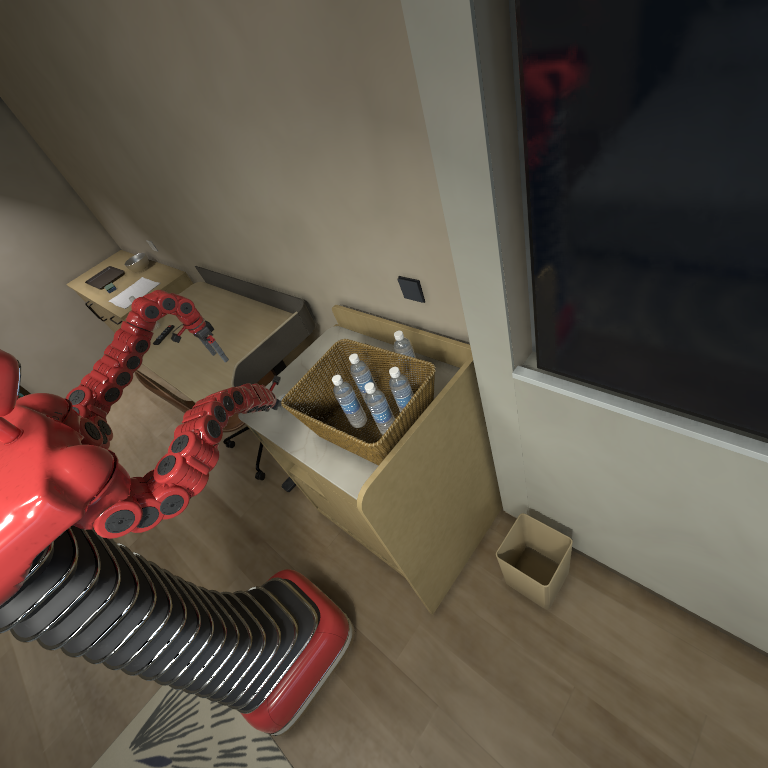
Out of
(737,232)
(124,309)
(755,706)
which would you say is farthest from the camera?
(124,309)

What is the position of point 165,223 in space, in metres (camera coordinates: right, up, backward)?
(-1.374, 1.010, -2.716)

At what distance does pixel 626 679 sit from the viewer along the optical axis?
156.8cm

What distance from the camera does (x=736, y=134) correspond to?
62.0 centimetres

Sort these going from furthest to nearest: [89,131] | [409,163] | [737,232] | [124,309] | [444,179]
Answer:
[124,309], [89,131], [409,163], [444,179], [737,232]

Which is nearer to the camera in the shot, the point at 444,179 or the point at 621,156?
the point at 621,156

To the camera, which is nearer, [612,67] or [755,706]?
[612,67]

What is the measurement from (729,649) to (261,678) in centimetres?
169.2

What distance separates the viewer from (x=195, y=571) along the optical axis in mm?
2400

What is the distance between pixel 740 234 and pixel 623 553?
1.321 m

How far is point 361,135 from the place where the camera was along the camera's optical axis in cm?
120.8

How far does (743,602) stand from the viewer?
1.358 meters

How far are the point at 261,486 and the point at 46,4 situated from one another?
2.473 m

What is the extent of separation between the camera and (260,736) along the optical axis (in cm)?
177.2

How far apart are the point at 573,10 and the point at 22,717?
3349 millimetres

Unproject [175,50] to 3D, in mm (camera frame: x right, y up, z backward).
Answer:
(-711, 1137, -1472)

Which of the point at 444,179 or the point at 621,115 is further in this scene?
the point at 444,179

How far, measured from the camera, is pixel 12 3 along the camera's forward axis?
1988 mm

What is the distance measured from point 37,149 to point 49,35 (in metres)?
1.764

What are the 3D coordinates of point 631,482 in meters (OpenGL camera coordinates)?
(0.745, -0.296, -1.299)

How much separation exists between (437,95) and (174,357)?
2.030 meters

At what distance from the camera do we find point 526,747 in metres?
1.522

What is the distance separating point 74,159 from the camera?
2.993m
